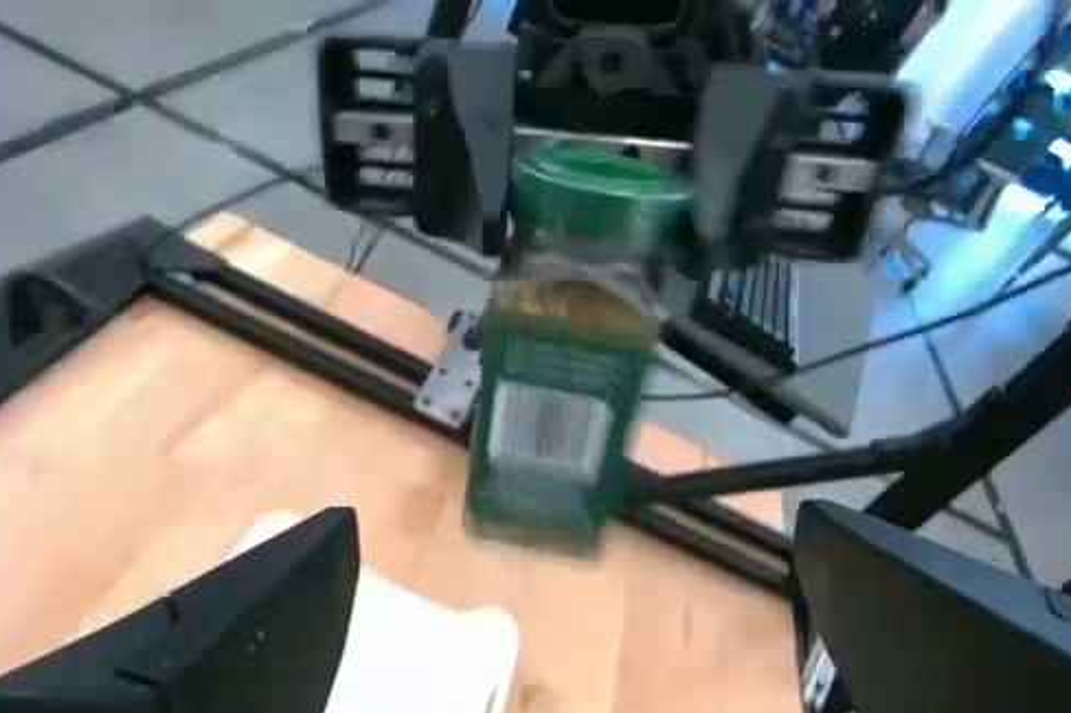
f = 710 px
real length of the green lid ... 40 millimetres
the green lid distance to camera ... 159 millimetres
